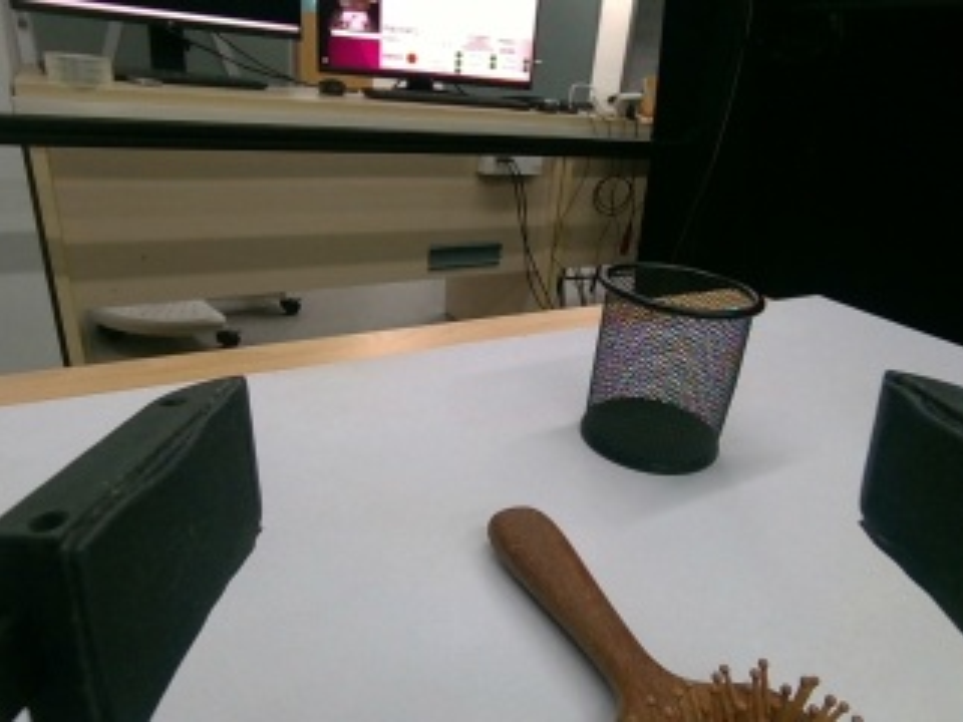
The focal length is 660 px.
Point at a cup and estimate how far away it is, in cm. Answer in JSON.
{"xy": [678, 311], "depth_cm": 32.3}
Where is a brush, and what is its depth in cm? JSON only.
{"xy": [612, 651], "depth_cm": 22.7}
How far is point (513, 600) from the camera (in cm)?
26.6
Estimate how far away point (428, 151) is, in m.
1.201
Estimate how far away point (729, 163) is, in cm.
145.3
